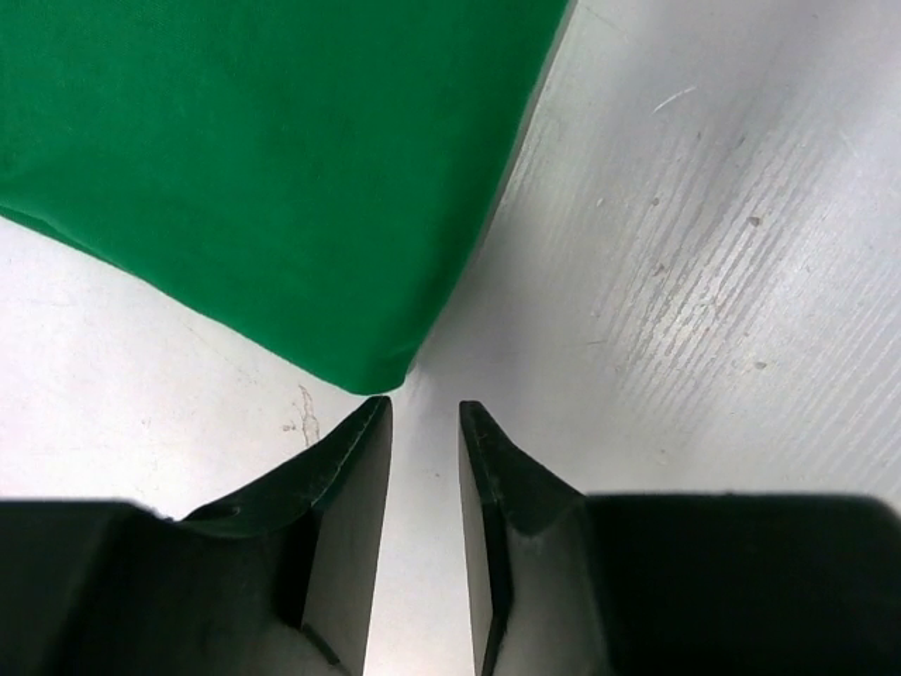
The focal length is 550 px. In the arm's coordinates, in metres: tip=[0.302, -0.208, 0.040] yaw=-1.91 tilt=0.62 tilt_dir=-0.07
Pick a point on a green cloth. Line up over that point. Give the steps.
Green cloth: at (289, 162)
Where the gripper would land: (440, 381)
Offset right in the picture ≈ -0.042 m
Offset up in the picture ≈ 0.064 m
Picture right, in the arm's axes = (cos(yaw), sin(yaw)) = (cos(-1.91), sin(-1.91)) = (-0.333, -0.943)
Picture up, in the arm's axes = (-sin(yaw), cos(yaw)) = (0.943, -0.333)
Move = offset right × picture right + offset up × picture up = -0.042 × (-0.333, -0.943) + 0.064 × (0.943, -0.333) = (0.074, 0.018) m
Target = tip + move = (0.302, -0.208) + (0.074, 0.018) = (0.376, -0.190) m
Length of the move = √(0.074² + 0.018²) = 0.076 m
Already lined up (within 0.02 m)? 0.076 ≥ 0.02, so no
